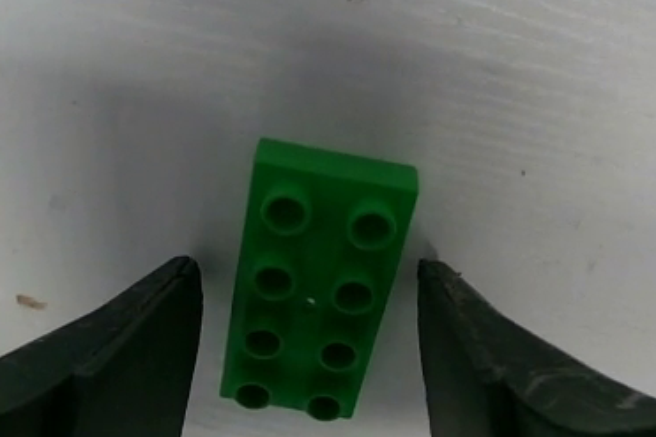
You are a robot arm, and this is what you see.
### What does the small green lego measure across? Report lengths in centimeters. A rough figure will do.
Around 3 cm across.

